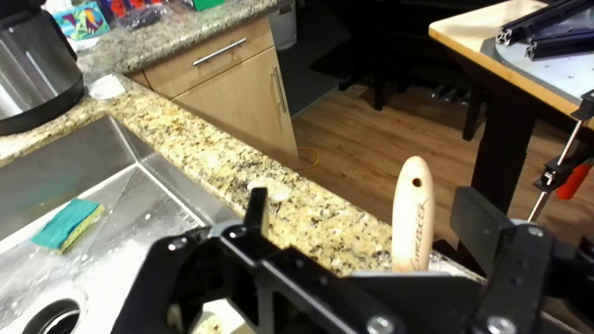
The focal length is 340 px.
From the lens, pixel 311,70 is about 251.2 cm away.
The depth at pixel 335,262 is 33.9 cm.
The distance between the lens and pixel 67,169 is 68.9 cm.
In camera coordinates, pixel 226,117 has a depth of 118.5 cm.
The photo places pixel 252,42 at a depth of 113.4 cm.
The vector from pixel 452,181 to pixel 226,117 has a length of 102.0 cm.
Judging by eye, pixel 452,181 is 151.3 cm from the camera.
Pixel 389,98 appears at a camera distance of 208.7 cm.
